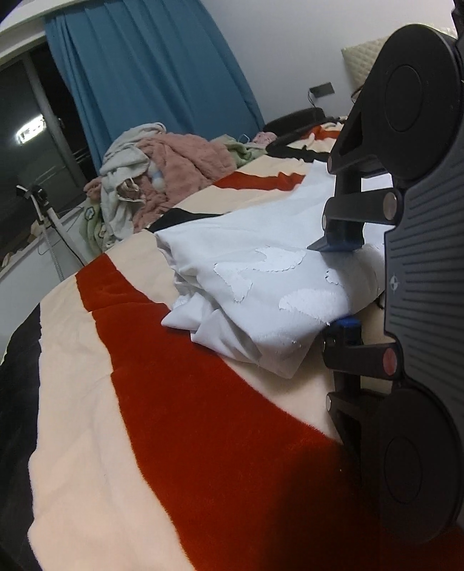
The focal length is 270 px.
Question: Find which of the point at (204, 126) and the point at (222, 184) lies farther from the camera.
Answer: the point at (204, 126)

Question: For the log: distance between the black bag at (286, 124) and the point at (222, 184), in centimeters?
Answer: ~149.7 centimetres

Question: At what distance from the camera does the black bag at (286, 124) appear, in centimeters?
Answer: ~175.4 centimetres

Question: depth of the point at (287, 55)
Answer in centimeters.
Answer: ~139.9 centimetres

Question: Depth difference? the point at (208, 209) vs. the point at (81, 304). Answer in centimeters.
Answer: ~16.9 centimetres

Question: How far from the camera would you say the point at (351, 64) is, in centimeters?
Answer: ~111.3 centimetres

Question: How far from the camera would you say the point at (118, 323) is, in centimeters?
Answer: ~27.1 centimetres

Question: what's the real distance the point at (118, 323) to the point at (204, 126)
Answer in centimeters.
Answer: ~187.9 centimetres

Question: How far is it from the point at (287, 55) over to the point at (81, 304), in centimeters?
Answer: ~205.7 centimetres

